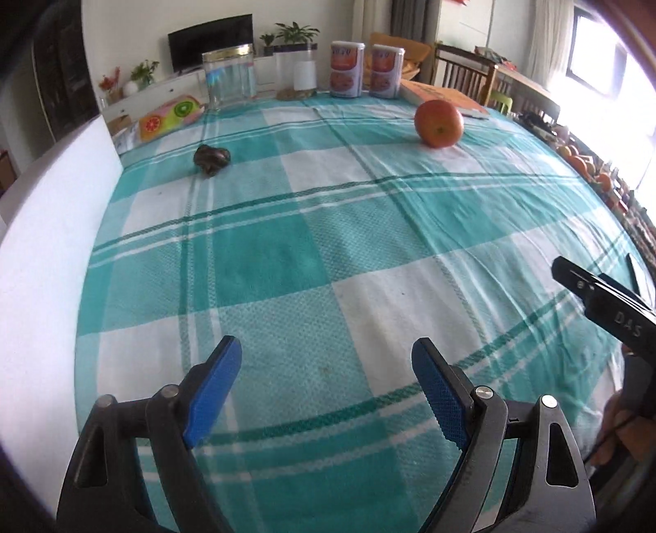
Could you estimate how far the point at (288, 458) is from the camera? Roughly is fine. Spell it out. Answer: four inches
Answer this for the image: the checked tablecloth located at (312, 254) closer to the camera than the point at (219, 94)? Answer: yes
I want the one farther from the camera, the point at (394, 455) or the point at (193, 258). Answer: the point at (193, 258)
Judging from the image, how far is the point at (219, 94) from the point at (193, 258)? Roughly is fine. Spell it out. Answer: fourteen inches
